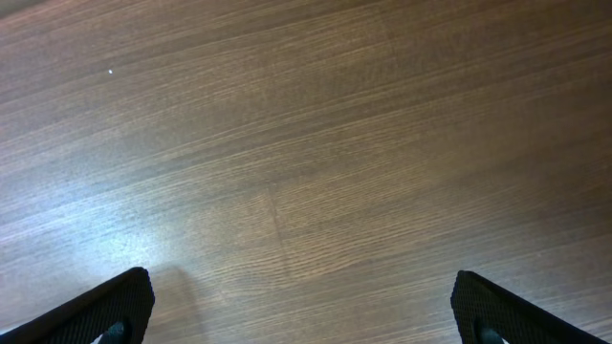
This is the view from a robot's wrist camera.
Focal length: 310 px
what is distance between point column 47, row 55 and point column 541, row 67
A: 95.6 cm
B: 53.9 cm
B
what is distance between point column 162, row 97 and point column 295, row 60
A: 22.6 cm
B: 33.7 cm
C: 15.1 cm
C
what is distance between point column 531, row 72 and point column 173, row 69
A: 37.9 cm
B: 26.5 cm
A
